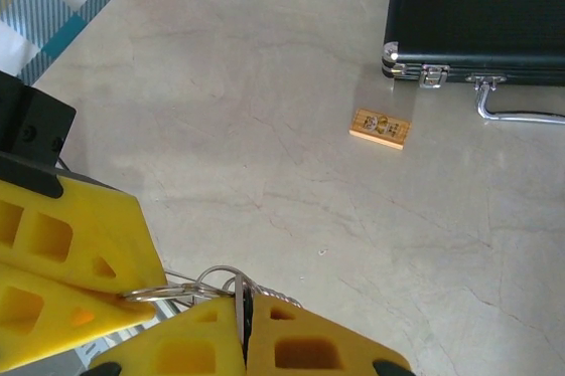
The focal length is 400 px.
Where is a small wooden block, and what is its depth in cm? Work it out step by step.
Pixel: (378, 128)
Edge pixels: (353, 120), (406, 136)
Size in the image = sqrt((406 - 353)^2 + (136 - 120)^2) = 55 px
Actual size ≈ 5.8 cm
Depth = focal length * actual size / size in the image = 400 * 5.8 / 55 = 42.2 cm
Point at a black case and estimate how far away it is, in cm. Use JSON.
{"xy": [476, 10], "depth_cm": 38.4}
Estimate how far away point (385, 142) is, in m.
0.432
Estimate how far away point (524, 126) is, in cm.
40.1
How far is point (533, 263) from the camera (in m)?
0.368
